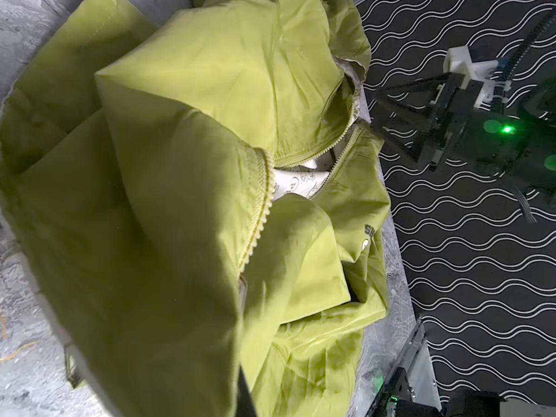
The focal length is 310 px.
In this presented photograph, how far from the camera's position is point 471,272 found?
2.362 ft

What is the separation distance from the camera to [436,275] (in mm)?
754

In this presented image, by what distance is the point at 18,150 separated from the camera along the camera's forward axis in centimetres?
15.4

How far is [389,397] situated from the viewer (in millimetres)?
537

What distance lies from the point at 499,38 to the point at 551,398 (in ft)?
2.025

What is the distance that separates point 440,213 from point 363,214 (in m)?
0.375

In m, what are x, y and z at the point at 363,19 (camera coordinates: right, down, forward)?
(0.200, -0.432, 0.783)

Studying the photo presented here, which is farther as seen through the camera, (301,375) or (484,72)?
(484,72)

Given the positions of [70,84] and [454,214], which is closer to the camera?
[70,84]

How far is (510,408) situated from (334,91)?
0.421m

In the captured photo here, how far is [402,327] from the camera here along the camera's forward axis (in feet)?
2.177

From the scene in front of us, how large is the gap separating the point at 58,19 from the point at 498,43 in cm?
75.4

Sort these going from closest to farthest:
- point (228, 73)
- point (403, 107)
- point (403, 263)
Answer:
point (228, 73), point (403, 107), point (403, 263)

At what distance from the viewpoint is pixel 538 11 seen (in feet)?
2.066

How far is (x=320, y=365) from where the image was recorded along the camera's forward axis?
0.373m

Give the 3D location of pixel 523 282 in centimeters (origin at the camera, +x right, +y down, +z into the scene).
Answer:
(43.9, 12.4, 67.8)

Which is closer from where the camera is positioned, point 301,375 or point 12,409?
point 12,409

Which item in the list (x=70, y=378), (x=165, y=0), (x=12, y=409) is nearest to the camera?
(x=12, y=409)

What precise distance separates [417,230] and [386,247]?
12.9 cm

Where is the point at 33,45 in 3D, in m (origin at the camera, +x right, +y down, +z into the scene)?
(-0.162, -0.102, 0.173)

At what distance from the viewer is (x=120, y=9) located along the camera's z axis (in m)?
0.213

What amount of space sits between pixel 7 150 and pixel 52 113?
3.7cm

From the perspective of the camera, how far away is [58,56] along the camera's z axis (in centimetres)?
17.9
